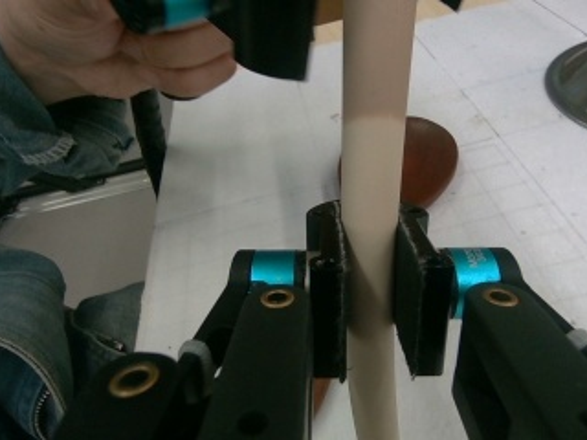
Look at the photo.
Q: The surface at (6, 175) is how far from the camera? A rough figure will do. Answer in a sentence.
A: The camera is separated from the surface at (6, 175) by 298 mm.
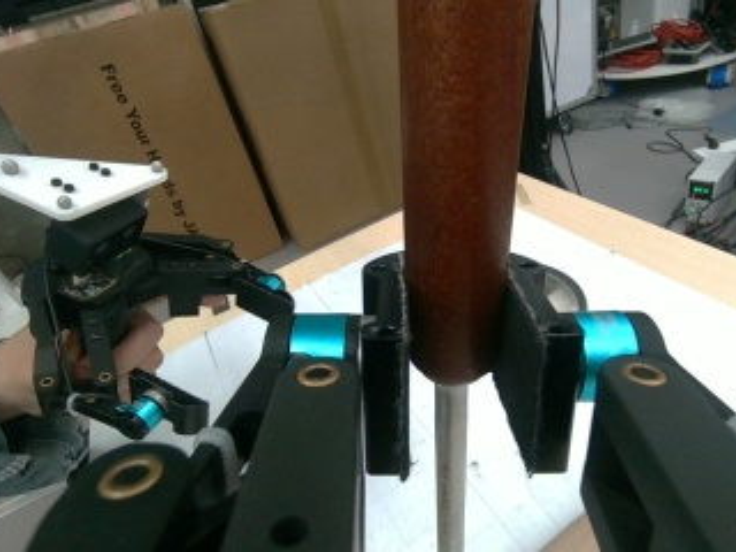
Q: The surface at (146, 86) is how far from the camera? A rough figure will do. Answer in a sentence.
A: The camera is separated from the surface at (146, 86) by 1588 mm.
